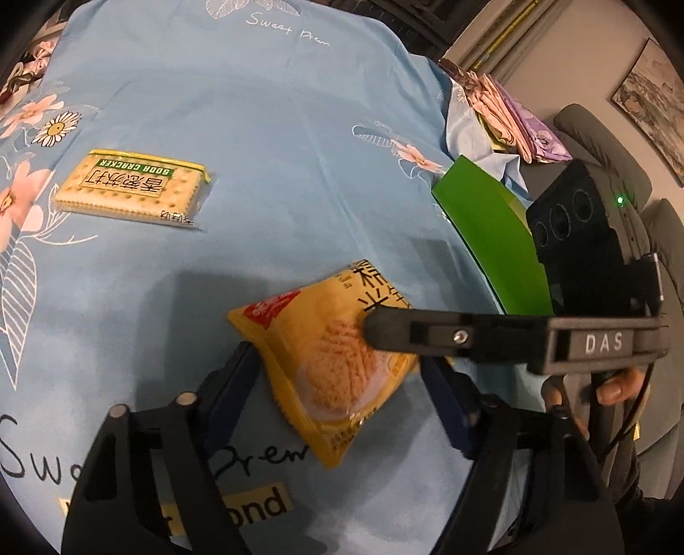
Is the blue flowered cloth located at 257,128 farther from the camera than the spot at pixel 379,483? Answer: Yes
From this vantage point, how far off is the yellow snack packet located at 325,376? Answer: 9.9 cm
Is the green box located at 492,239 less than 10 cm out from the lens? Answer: No
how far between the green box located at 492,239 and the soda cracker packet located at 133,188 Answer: 32.5 cm
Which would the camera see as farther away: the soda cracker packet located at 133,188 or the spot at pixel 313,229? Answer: The spot at pixel 313,229
